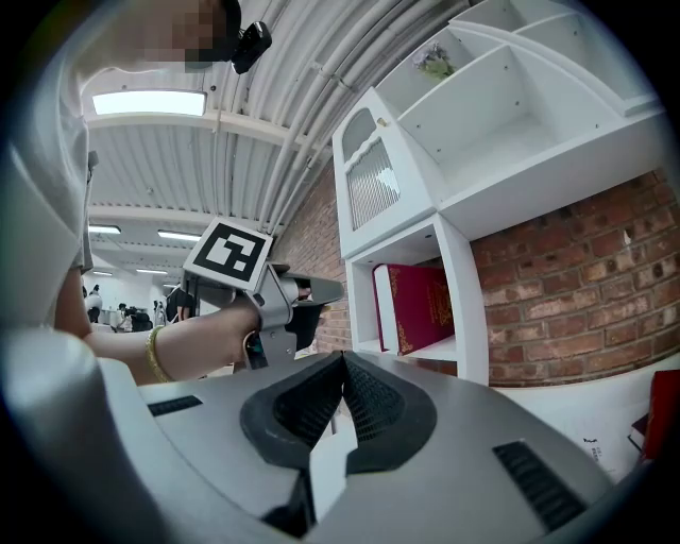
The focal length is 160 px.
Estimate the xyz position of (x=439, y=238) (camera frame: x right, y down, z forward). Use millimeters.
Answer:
(170, -60, 255)

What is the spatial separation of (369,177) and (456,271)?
34.6 cm

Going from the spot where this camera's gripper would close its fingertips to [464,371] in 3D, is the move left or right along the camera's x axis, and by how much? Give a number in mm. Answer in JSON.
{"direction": "right", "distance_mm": 200}

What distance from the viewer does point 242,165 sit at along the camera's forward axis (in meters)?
1.635

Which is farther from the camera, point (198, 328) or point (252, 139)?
point (252, 139)

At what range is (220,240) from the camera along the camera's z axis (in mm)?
123

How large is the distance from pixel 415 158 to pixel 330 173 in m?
1.293

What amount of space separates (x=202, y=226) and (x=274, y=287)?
12.856 feet

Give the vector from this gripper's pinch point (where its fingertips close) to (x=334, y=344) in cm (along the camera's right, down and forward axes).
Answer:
(-5.4, 46.0, 97.3)

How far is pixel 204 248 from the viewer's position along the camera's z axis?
0.369 feet

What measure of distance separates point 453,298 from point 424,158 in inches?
14.54

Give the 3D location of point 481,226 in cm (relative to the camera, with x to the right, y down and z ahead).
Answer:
(34.5, -11.4, 31.6)

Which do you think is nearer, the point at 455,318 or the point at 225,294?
the point at 225,294

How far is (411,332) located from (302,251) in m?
1.639

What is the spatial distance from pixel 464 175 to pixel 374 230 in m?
0.377

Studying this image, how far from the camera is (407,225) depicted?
1.021 ft

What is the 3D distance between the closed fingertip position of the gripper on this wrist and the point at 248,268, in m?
0.097

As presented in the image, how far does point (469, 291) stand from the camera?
0.870 feet

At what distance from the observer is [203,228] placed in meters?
2.707

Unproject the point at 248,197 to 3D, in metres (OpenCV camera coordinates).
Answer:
(-1.513, -1.211, 2.209)

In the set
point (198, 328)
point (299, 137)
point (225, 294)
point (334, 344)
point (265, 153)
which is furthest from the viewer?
point (265, 153)

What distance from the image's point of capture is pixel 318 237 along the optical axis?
4.705 ft

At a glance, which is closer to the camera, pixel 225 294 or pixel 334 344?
pixel 225 294

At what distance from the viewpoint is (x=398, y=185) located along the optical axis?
1.054 feet

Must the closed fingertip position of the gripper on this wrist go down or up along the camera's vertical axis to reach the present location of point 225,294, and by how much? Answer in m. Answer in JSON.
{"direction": "up", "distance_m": 0.030}

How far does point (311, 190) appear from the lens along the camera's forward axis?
1726 mm

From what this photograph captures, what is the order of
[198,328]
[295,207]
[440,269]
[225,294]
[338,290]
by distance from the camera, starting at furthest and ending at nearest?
[295,207]
[440,269]
[338,290]
[225,294]
[198,328]
